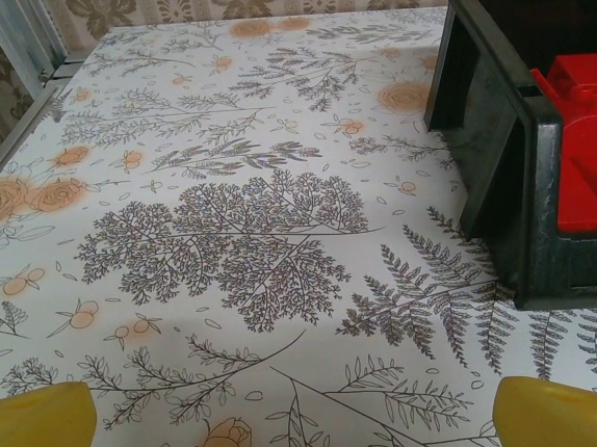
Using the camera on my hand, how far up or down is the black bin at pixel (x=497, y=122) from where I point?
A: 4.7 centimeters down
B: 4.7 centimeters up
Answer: B
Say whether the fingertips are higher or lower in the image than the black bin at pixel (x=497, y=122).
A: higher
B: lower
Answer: B
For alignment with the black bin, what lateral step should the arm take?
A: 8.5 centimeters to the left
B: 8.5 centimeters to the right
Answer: B
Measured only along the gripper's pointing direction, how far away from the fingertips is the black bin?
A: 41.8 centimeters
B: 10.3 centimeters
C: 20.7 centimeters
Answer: B
